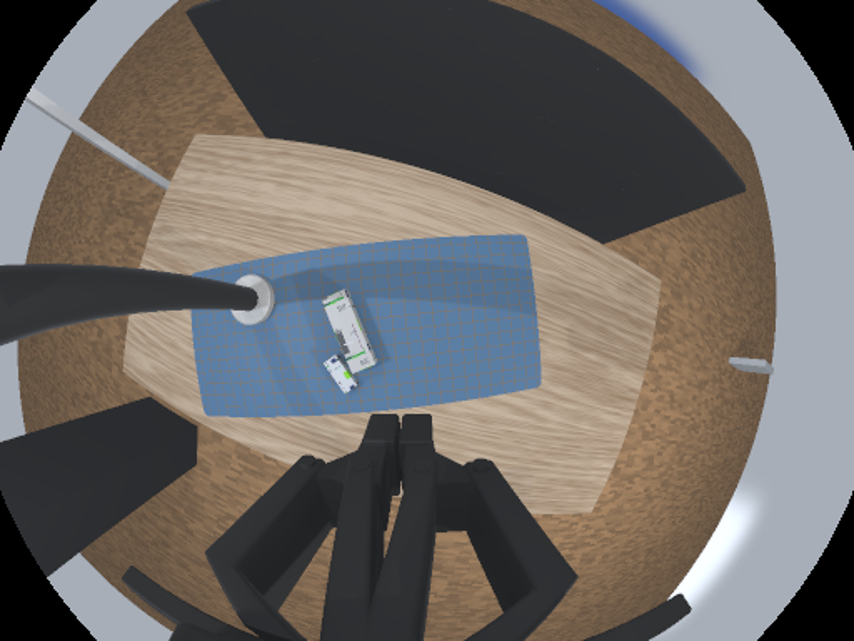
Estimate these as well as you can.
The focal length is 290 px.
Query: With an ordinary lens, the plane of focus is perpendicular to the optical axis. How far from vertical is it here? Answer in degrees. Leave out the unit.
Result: 84
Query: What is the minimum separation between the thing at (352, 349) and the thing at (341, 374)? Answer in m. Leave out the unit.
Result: 0.01
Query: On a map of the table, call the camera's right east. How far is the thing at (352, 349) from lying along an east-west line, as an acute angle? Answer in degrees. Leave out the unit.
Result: 67
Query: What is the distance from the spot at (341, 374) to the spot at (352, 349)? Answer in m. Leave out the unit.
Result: 0.06
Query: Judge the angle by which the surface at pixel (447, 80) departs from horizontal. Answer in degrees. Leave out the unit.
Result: 90
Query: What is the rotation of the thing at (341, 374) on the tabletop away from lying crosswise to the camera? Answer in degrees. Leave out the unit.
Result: 55
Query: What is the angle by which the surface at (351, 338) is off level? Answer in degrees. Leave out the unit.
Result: 1
